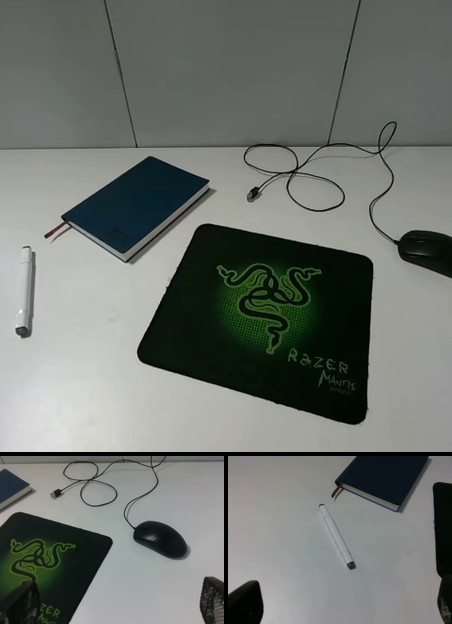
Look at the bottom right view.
What width must the gripper clear to close on the pen seen at (336, 536)? Use a full sentence.
=> The estimated width of the pen seen at (336, 536) is 17 mm.
Compute the norm of the vector from the counter seen at (280, 543) to the pen seen at (336, 536). Use a full sentence.
=> A string stretched from the counter seen at (280, 543) to the pen seen at (336, 536) would measure 106 mm.
Camera distance of the counter seen at (280, 543)? Use a full sentence.
=> Relative to the camera, the counter seen at (280, 543) sits at a depth of 407 mm.
